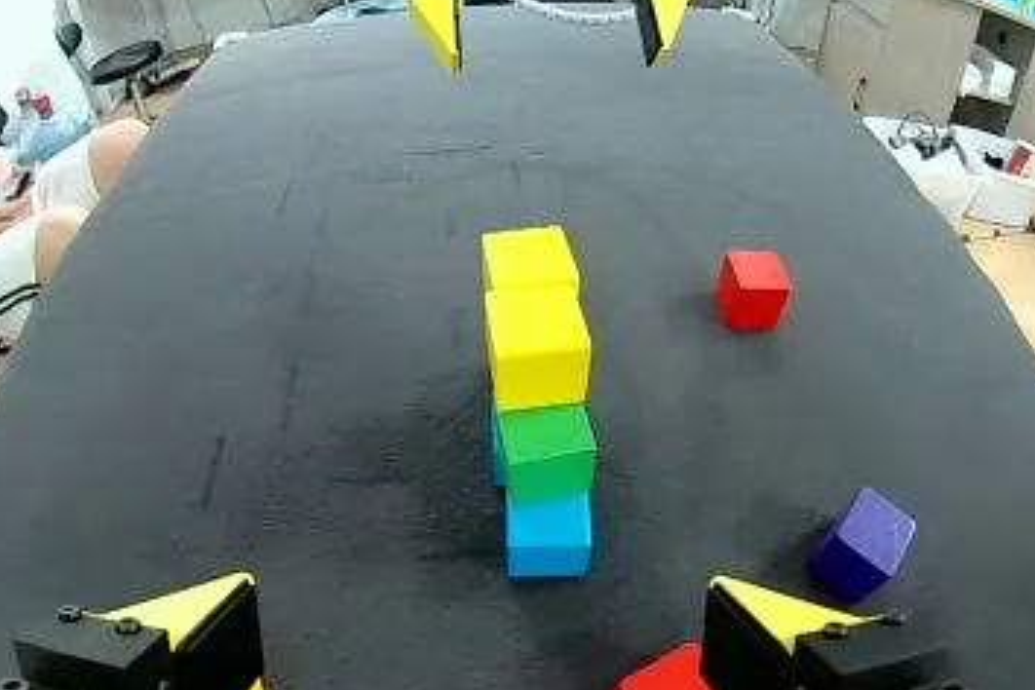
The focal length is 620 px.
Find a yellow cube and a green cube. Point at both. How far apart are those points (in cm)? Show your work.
Yellow cube: at (539, 340), depth ≈ 19.3 cm
Green cube: at (551, 448), depth ≈ 20.0 cm
Gap across the image ≈ 3.6 cm
Depth gap = 20.0 - 19.3 = 0.7 cm
Distance = sqrt(gap across the image^2 + depth gap^2) = sqrt(3.6^2 + 0.7^2) = 3.7 cm
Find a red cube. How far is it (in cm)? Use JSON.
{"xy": [752, 287], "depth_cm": 28.8}
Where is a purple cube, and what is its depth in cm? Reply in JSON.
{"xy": [869, 539], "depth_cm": 19.6}
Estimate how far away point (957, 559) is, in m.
0.211
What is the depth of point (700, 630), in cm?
21.1
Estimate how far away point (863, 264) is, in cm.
34.2
